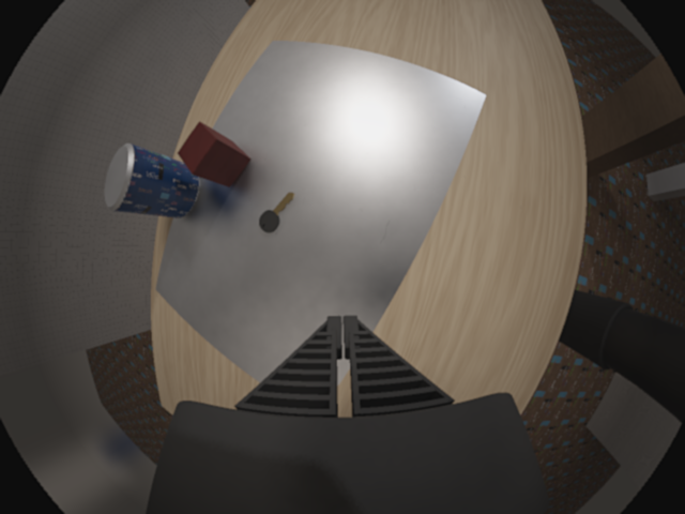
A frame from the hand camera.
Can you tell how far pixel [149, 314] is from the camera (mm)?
541 mm
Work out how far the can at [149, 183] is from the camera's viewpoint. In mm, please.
175 mm
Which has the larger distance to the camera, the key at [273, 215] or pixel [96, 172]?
Pixel [96, 172]
